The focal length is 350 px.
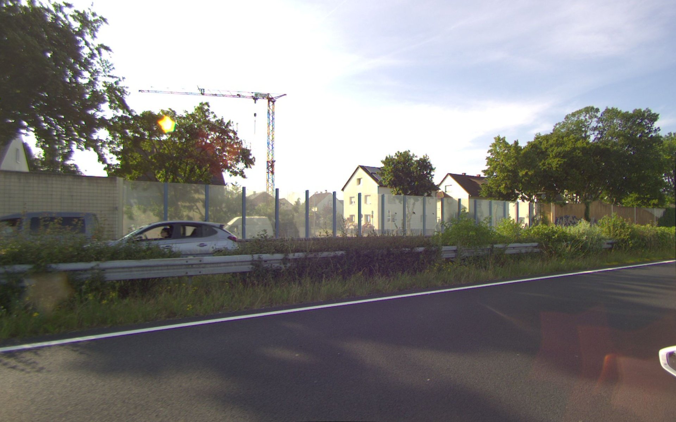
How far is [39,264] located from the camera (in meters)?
5.04

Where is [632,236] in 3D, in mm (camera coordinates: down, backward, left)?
(917, -14299, -12022)

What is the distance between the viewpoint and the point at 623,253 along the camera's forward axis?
13.2 m

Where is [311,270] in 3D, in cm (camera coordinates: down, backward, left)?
(114, -720, 60)

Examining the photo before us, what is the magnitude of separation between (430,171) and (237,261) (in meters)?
27.4

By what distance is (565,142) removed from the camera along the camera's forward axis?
129 feet

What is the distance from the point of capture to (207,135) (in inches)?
770

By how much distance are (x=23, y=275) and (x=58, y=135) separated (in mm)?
17958

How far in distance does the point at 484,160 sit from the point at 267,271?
123 ft

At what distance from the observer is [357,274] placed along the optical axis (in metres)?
7.43

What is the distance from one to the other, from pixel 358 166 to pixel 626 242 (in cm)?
4061

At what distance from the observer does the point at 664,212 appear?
48.5m

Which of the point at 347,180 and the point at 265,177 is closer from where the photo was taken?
the point at 265,177

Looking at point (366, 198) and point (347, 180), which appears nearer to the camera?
point (366, 198)

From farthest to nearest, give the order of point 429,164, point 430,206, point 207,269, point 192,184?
1. point 430,206
2. point 429,164
3. point 192,184
4. point 207,269

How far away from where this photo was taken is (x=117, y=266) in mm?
5558

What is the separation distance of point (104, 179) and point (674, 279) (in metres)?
20.3

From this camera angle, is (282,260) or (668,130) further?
(668,130)

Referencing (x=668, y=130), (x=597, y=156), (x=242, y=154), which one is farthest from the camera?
(x=668, y=130)

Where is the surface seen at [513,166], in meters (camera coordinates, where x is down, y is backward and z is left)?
(-4.62, -35.52, -17.70)

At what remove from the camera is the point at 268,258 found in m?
6.83

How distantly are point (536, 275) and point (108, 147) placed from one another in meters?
21.8

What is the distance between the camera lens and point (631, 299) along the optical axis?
645 cm
